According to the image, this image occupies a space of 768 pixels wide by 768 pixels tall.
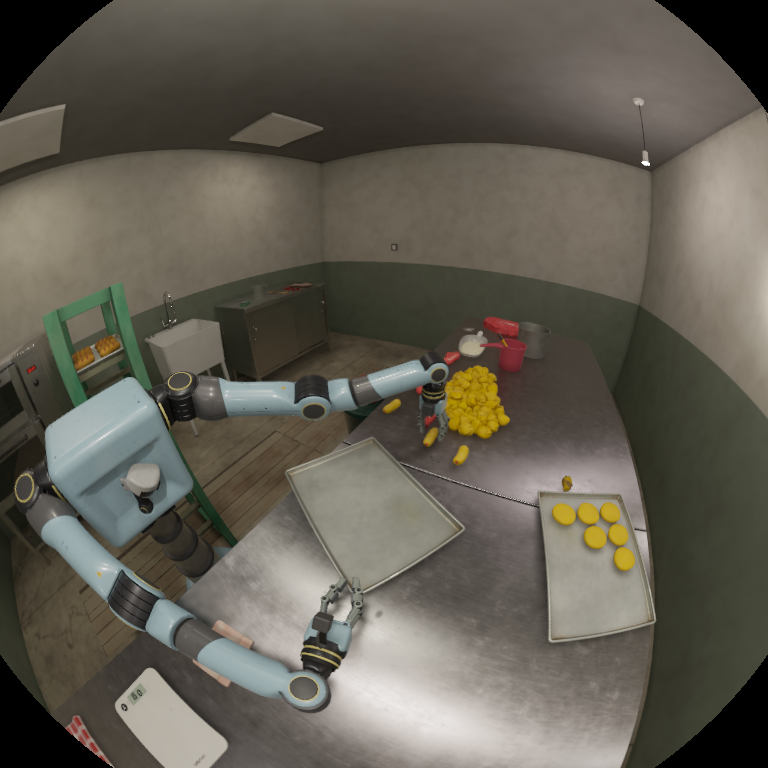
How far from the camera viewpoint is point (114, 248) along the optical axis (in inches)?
54.22

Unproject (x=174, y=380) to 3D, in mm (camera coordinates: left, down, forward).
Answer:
(500, -8, 548)

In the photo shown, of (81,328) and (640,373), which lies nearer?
(81,328)

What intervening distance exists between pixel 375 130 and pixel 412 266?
5.530 feet

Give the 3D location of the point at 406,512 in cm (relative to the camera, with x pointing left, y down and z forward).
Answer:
(-5.3, 30.5, 62.4)

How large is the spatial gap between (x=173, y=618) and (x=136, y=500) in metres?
0.345

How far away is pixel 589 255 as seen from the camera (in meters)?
2.171

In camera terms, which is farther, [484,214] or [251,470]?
[484,214]

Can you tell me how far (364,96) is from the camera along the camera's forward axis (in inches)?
51.08

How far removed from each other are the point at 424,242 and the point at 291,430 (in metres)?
2.518

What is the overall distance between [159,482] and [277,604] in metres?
0.378

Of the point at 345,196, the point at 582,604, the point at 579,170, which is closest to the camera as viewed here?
the point at 582,604

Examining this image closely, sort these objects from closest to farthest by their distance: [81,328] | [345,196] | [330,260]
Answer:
1. [81,328]
2. [345,196]
3. [330,260]

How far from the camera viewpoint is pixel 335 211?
334.1cm

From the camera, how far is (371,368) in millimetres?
3172

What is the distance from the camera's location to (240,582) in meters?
0.439

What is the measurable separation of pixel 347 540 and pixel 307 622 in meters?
0.209

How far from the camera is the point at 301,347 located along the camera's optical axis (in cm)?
311.8

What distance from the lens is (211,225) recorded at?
2.154 metres

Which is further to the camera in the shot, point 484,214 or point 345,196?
point 345,196

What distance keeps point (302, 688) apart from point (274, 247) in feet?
11.943

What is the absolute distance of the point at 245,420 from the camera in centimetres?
231.9

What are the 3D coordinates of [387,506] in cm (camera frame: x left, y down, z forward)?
(-0.8, 29.6, 64.1)
